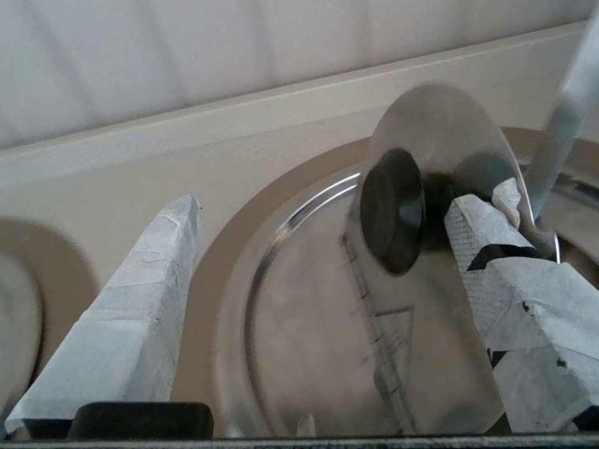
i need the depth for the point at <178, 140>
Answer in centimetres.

32.7 centimeters

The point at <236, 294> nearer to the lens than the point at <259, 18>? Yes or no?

yes

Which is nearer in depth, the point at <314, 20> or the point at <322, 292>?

the point at <322, 292>

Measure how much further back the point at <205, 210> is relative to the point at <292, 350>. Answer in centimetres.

7.6 centimeters

